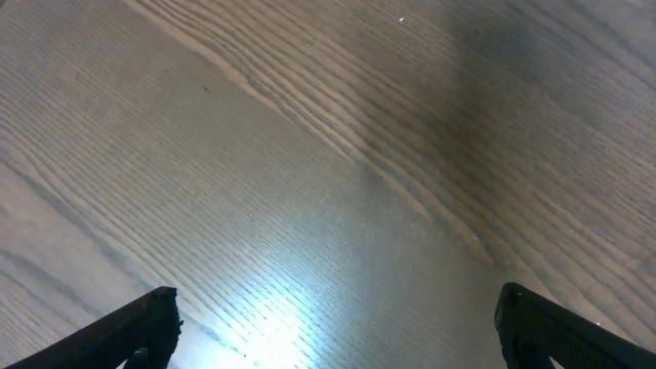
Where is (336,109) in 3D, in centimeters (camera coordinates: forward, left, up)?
(29.0, -0.5, 6.6)

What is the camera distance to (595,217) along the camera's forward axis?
0.879 ft

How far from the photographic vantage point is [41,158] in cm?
30.7

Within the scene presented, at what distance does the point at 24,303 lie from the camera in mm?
297

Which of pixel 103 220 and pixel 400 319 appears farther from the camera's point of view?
pixel 103 220

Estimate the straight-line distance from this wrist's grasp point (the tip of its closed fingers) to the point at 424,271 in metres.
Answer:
0.199

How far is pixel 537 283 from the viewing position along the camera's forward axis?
26.7 centimetres

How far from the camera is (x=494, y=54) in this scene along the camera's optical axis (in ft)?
0.931

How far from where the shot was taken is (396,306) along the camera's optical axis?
10.79 inches

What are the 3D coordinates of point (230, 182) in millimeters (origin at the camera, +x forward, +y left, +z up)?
(292, 88, 2)

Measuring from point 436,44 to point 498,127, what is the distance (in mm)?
90

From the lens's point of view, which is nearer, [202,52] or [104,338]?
[104,338]

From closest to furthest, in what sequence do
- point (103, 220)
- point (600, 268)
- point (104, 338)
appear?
point (104, 338)
point (600, 268)
point (103, 220)

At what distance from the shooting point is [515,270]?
269mm

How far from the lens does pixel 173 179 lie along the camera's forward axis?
0.296m

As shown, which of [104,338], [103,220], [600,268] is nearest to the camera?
[104,338]

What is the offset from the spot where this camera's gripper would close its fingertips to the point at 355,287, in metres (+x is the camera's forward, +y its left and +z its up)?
(0.182, -0.021, -0.052)

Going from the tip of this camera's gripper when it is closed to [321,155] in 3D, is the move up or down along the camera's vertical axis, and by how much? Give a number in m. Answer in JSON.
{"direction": "up", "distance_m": 0.060}

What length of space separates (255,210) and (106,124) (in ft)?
0.537

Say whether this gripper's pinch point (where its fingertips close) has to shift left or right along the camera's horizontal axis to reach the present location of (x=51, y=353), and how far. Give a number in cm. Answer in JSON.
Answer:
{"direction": "left", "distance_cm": 5.0}

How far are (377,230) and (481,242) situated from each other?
8.5 centimetres

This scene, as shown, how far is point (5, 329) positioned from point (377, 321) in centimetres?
33.2

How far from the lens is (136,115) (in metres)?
0.303

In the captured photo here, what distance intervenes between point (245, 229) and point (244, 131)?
86mm

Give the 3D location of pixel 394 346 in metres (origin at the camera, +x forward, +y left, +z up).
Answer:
(0.272, -0.052, -0.133)

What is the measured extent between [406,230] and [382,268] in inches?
1.46

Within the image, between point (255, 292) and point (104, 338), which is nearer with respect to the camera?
point (104, 338)
